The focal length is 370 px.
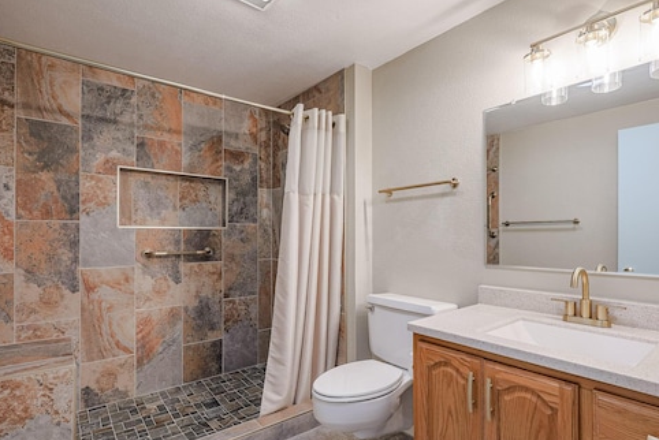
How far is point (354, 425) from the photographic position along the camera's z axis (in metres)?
1.59

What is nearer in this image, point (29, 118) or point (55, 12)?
point (55, 12)

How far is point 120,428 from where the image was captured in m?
2.16

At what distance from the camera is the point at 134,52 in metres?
2.31

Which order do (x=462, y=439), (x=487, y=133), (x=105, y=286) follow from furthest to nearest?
1. (x=105, y=286)
2. (x=487, y=133)
3. (x=462, y=439)

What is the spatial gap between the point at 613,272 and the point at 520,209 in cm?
45

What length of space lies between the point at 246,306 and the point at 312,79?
6.04 feet

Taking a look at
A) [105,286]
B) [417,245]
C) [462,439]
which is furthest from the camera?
[105,286]

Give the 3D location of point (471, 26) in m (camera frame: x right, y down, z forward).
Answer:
(0.73, -0.98, 1.86)

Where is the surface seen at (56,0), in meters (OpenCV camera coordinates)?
(-1.25, -1.01, 1.83)

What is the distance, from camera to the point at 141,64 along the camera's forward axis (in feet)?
8.11

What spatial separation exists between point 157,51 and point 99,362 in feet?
6.57

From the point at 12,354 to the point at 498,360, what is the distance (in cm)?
237

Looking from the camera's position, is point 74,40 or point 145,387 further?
point 145,387

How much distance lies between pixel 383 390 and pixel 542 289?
852mm

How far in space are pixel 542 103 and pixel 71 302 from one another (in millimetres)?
2872

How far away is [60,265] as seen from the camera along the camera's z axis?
2.37m

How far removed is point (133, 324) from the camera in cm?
257

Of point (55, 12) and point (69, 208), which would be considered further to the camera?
point (69, 208)

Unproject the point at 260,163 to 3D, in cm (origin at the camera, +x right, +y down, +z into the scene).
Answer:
(-57, -47, 315)

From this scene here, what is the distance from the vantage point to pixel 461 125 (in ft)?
6.16

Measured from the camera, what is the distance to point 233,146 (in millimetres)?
3015

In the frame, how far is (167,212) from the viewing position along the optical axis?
2744 mm
